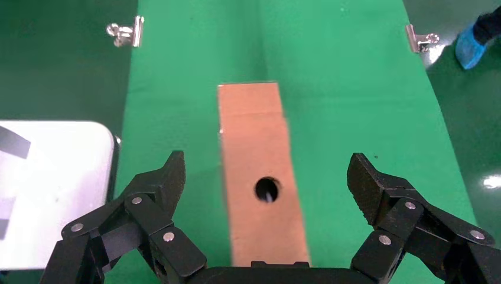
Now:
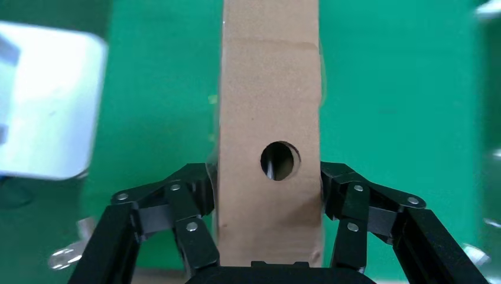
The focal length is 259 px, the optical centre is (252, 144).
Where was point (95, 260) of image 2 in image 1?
on the gripper
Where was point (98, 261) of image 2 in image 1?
on the gripper
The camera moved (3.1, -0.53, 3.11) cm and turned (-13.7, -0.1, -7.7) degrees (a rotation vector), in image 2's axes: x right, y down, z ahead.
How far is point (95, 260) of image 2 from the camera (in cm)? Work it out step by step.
In image 1: it moves with the camera, so can't triangulate
Estimated depth ≈ 7.7 cm
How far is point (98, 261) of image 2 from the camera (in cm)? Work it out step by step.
In image 1: it moves with the camera, so can't triangulate
Estimated depth ≈ 7.6 cm
